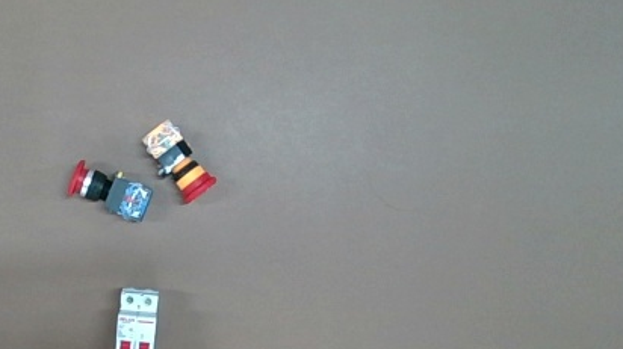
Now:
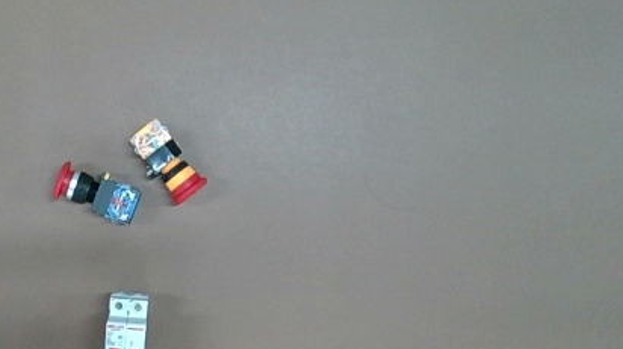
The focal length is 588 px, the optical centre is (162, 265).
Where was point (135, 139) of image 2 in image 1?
[147, 139]
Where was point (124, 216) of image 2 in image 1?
[136, 214]
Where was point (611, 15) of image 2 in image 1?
[607, 25]
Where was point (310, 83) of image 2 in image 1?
[317, 88]
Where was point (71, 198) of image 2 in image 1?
[85, 196]
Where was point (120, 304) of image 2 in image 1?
[131, 298]
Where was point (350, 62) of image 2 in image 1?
[355, 68]
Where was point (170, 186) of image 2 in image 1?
[180, 185]
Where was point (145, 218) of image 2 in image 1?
[157, 216]
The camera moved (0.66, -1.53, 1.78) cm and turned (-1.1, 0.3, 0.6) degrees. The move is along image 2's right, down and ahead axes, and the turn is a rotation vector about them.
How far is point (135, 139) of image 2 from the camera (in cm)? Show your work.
Match in image 1: (147, 139)
Lens distortion: small
Without the rotation = (147, 139) rotated by (1.1, -0.3, -0.6) degrees = (142, 127)
Disparity in y = 127 − 139 = -12 px
Pixels from centre = 127 − 265 = -138 px
Depth = (focal length × move down − pixels from centre × move ahead) / disparity = (588 × (-1.53) − (-138) × 1.78) / (-12) = (-899.64 − (-245.64)) / (-12) = -654 / (-12) = 54.5 cm
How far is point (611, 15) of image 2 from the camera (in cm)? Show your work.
Match in image 1: (607, 25)
Lens distortion: too large to triangulate
Estimated depth ≈ 54.3 cm
